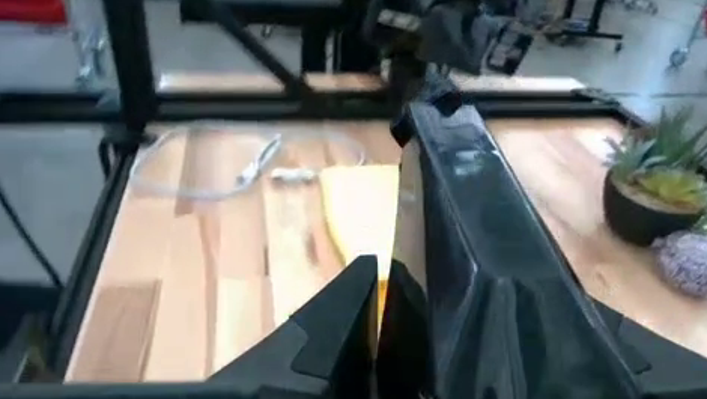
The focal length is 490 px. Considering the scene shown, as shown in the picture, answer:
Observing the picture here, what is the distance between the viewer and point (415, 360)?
0.074 metres

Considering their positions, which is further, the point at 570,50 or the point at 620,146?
the point at 570,50

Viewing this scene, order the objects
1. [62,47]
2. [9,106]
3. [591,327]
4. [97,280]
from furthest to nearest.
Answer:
[62,47] → [9,106] → [97,280] → [591,327]

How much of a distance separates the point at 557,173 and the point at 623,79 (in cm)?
377.0

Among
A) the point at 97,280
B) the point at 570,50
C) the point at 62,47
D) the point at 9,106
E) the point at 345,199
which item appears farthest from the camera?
the point at 570,50

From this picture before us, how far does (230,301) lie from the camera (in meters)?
0.412

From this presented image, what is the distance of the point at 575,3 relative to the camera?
4.716 meters

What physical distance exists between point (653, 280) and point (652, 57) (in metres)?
4.769

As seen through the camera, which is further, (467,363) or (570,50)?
(570,50)

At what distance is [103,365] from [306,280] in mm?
161

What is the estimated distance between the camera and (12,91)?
0.677 meters

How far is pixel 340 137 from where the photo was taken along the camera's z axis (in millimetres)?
672

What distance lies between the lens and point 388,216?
526 millimetres

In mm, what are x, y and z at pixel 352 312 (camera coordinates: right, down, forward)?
(0, 17, 75)

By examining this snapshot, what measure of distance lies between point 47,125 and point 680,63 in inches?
197.48

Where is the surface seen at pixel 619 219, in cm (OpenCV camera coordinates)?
(28.4, 2.1, 49.7)

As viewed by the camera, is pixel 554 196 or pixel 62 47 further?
pixel 62 47

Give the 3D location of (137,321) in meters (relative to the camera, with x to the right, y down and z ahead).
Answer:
(-0.165, 0.094, 0.392)

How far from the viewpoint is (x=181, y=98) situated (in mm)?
709

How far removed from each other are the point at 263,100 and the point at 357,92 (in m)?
0.141

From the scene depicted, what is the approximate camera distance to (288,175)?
1.887ft

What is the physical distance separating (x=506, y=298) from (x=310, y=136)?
623 millimetres

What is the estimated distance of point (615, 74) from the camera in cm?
380.6
